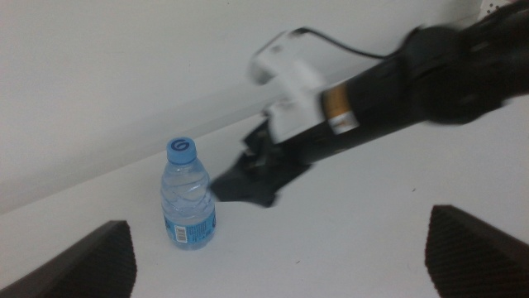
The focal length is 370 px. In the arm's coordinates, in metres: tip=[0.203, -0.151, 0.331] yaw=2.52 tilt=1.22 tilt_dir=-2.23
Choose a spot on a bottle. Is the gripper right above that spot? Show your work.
Bottle: at (188, 205)
Going straight down, the gripper lands: below the picture
Gap right in the picture: about -0.075 m
Gap up in the picture: about 0.223 m
Picture right, in the arm's axes = (cos(yaw), sin(yaw)) = (cos(2.52), sin(2.52)) = (-0.813, 0.582)
Picture up, in the arm's axes = (-sin(yaw), cos(yaw)) = (-0.582, -0.813)
Move = gap right * picture right + gap up * picture up = -0.075 * (-0.813, 0.582) + 0.223 * (-0.582, -0.813) = (-0.069, -0.225) m
Goal = tip + move = (0.203, -0.151) + (-0.069, -0.225) = (0.134, -0.376) m
Distance to move = sqrt((-0.069)^2 + (-0.225)^2) = 0.235 m
Lined up (within 0.02 m)? 0.235 >= 0.02, so no
